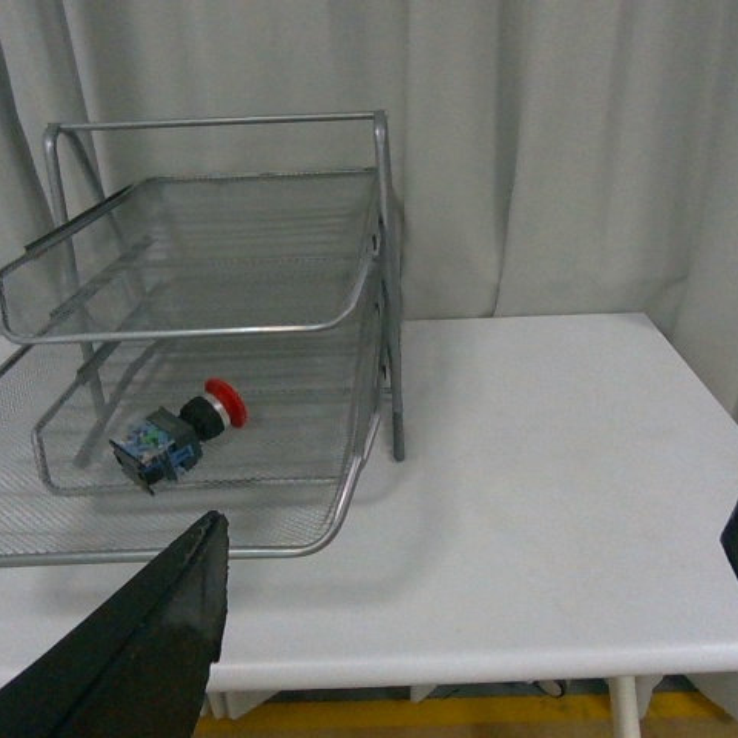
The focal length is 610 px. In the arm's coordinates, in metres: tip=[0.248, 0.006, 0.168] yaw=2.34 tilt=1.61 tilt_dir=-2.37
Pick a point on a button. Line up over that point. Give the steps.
Button: pixel (177, 431)
Spot straight below the gripper: below the image
Offset right in the image: about -0.152 m
Offset up in the image: about 0.234 m
Image right, in the arm's axes = (cos(yaw), sin(yaw)) = (cos(2.34), sin(2.34)) = (-0.696, 0.718)
Image up, in the arm's axes = (-sin(yaw), cos(yaw)) = (-0.718, -0.696)
Move = offset right * image right + offset up * image up = -0.152 * (-0.696, 0.718) + 0.234 * (-0.718, -0.696) = (-0.062, -0.272) m
New position = tip + move = (0.248, 0.006) + (-0.062, -0.272) = (0.186, -0.266) m
Distance to move = sqrt((-0.062)^2 + (-0.272)^2) = 0.279 m
Lined up before moving (within 0.02 m)? 0.279 >= 0.02, so no
